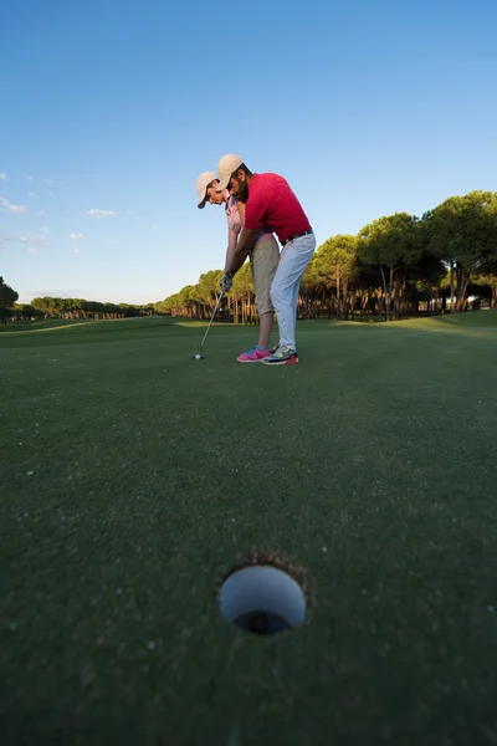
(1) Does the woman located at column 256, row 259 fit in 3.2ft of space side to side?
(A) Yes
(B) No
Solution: (A) Yes
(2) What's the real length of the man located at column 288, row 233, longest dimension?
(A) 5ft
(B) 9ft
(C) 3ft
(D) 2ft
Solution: (A) 5ft
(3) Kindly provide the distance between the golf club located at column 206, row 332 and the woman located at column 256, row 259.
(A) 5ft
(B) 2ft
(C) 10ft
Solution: (B) 2ft
